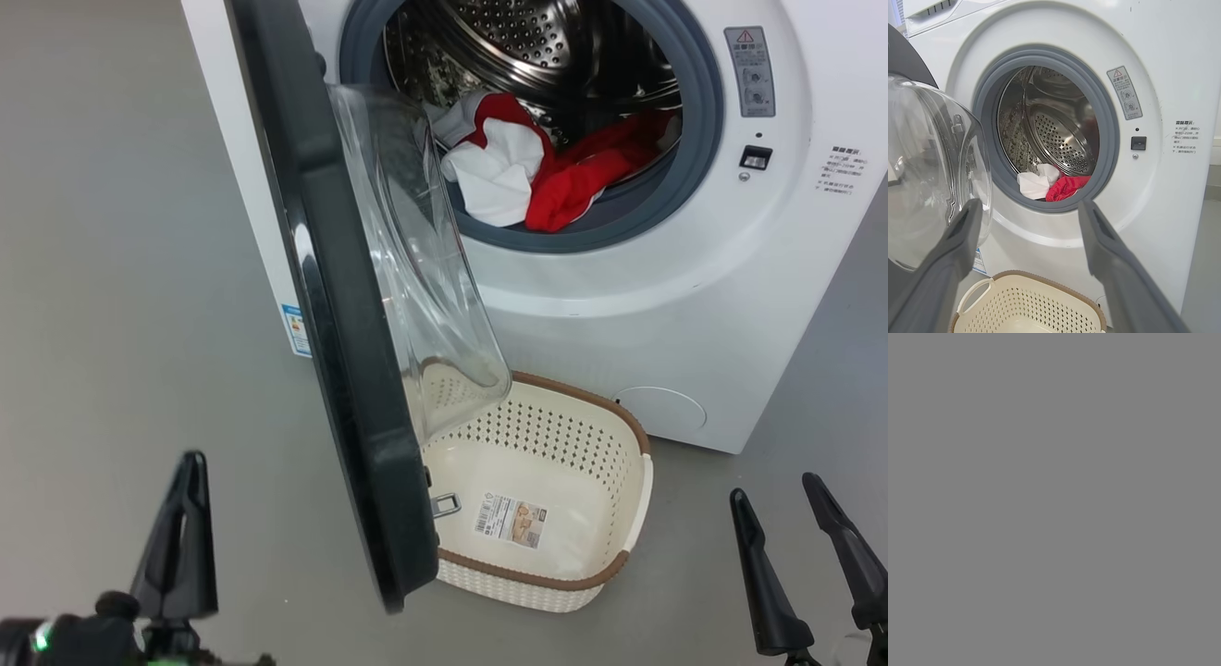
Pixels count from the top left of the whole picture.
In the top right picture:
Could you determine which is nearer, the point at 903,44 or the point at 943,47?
the point at 903,44

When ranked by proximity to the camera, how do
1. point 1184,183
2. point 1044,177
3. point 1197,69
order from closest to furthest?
point 1197,69 → point 1184,183 → point 1044,177

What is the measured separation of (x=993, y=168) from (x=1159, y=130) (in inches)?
13.66

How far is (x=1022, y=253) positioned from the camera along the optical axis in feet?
1.915

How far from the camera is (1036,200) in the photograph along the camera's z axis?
0.537 m

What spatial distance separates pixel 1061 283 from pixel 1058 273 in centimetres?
2.7

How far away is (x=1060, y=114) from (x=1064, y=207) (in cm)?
39.5

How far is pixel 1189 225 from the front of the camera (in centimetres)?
38.4

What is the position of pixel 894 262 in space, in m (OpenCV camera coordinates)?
(-0.171, 0.103, 0.239)

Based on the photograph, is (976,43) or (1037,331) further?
(1037,331)

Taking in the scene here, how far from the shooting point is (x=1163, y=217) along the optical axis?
397 mm

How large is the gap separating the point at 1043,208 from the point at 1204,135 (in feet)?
1.040

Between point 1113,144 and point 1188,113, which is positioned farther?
point 1113,144

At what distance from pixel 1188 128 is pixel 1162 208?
12.6 cm

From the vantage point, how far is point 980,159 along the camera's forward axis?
0.393 meters

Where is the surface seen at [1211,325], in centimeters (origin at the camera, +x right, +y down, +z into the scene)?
(34.3, 34.9, 56.1)

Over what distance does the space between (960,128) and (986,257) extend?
1.486 feet

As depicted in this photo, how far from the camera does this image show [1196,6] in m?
0.289

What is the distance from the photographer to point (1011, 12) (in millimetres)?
388

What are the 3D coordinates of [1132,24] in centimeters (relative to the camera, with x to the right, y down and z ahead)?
(10.0, -18.2, 32.2)

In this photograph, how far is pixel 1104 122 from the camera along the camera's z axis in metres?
0.393

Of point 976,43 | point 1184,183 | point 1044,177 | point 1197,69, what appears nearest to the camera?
point 1197,69

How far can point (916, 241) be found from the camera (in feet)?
0.874
